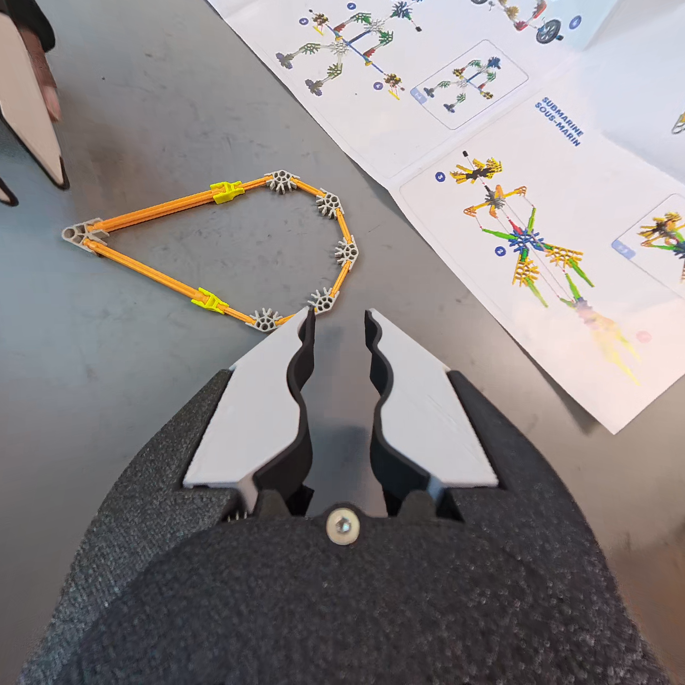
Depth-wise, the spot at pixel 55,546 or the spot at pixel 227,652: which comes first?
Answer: Closer: the spot at pixel 227,652
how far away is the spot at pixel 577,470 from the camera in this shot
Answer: 0.156 meters or so.
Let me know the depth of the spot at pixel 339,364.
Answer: The depth is 0.167 meters.
